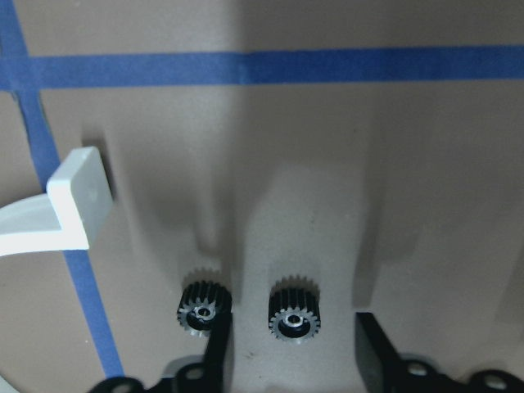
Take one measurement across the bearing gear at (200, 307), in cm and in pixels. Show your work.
True span ≈ 2.2 cm
Edges: (183, 327), (220, 286)
Span in the image = √((220 − 183)² + (327 − 286)²) = 55 px
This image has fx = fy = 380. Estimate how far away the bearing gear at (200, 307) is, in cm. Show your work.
Depth = focal length × true span / span in the image = 380 × 2.2 / 55 = 15.2 cm
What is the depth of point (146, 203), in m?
0.142
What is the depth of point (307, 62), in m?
0.117
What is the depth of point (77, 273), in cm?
15.8
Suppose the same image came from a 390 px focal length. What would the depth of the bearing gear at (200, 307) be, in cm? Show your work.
Depth = focal length × true span / span in the image = 390 × 2.2 / 55 = 15.6 cm
